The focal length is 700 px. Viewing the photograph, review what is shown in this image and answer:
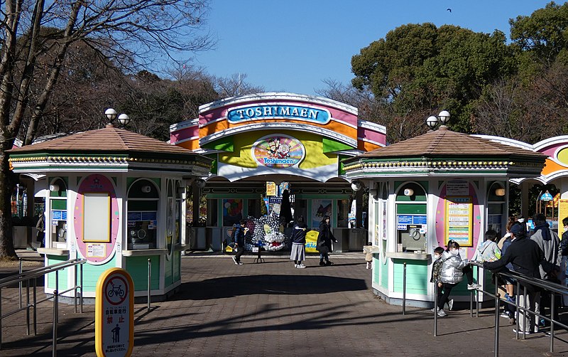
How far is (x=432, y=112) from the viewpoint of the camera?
43.0 m

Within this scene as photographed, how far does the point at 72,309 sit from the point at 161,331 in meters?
2.81

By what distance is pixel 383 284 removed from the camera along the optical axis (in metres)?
14.7

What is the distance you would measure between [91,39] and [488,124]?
83.3ft

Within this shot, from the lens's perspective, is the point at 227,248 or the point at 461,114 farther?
the point at 461,114

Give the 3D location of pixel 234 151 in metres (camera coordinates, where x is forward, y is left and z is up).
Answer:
(24.75, 1.76, 0.95)

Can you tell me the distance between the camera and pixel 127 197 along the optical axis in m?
13.6

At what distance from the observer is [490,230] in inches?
532

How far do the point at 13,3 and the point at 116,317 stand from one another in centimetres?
1703

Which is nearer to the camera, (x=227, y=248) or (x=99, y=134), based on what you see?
(x=99, y=134)

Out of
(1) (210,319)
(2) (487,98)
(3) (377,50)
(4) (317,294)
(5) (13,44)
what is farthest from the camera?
(3) (377,50)

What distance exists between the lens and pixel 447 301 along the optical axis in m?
13.4

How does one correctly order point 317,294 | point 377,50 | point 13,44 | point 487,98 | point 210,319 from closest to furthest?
1. point 210,319
2. point 317,294
3. point 13,44
4. point 487,98
5. point 377,50

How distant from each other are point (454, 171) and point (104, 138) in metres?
6.81

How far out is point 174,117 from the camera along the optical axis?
150 ft

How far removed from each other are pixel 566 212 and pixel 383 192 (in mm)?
9345

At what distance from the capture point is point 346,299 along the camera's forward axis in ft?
49.2

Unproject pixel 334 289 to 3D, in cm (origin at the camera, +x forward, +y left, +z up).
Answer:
(1652, -121, -264)

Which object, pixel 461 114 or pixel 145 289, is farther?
pixel 461 114

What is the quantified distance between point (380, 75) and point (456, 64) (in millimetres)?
7088

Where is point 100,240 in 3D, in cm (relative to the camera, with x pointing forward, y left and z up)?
(1348, 355, -120)

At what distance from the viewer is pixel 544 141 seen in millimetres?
22609

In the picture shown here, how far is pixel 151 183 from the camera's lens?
1390cm
